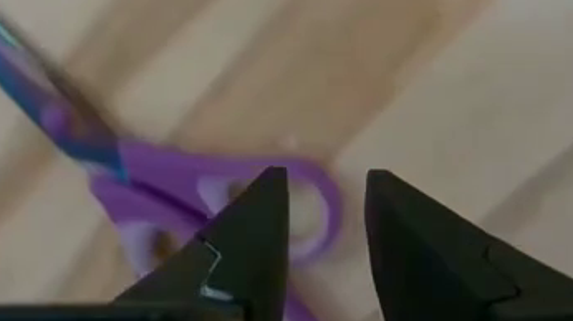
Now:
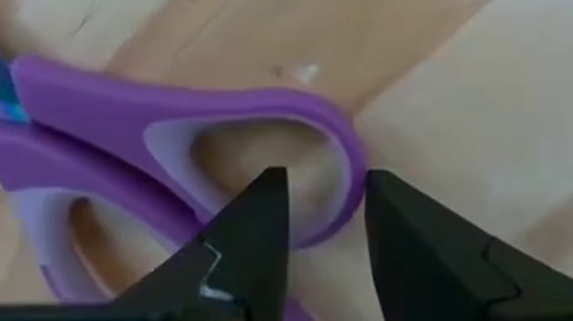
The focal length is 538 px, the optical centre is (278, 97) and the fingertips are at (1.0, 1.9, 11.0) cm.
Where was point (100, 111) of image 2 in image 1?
[170, 171]
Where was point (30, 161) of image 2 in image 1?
[130, 204]
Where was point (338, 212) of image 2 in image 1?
[322, 237]
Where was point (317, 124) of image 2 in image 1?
[303, 177]
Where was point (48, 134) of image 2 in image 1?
[142, 189]
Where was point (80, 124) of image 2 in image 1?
[159, 180]
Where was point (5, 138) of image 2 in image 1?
[111, 190]
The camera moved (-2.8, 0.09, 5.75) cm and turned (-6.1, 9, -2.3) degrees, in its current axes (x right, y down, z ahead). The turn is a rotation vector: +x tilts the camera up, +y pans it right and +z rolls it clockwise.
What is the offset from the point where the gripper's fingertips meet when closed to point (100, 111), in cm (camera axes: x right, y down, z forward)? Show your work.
Same point in image 1: (170, 171)
Lens distortion: small, but the shift is too small to rely on once the turn is undone
Depth ≈ 11.3 cm
Right of the camera = (x - centre x) × depth / focal length = (100 - 278) × 11.3 / 538 = -3.7 cm
Down from the camera = (y - centre y) × depth / focal length = (111 - 97) × 11.3 / 538 = 0.3 cm
Offset = (right, down, depth) - fingertips = (-3.7, 0.3, 11.3) - (1.0, 1.9, 11.0) = (-4.7, -1.6, 0.3) cm
Is that point where the fingertips would close? maybe
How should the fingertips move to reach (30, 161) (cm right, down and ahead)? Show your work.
Same point in image 1: (130, 204)
Lens distortion: small
Corrected for the turn = (130, 204) rotated by (6.1, -9, 2.3) degrees = (34, 142)
Parallax in y = 142 - 161 = -19 px
Pixels from centre = 142 - 97 = 45 px
Depth = (focal length × move down - pixels from centre × move ahead) / parallax = (538 × 0.09 - 45 × 5.75) / (-19) = (48.42 - 258.75) / (-19) = -210.33 / (-19) = 11.1 cm
Right of the camera = (x - centre x) × depth / focal length = (30 - 278) × 11.1 / 538 = -5.1 cm
Down from the camera = (y - centre y) × depth / focal length = (161 - 97) × 11.1 / 538 = 1.3 cm
Offset = (right, down, depth) - fingertips = (-5.1, 1.3, 11.1) - (1.0, 1.9, 11.0) = (-6.1, -0.6, 0.1) cm
Is that point where the fingertips would close? no
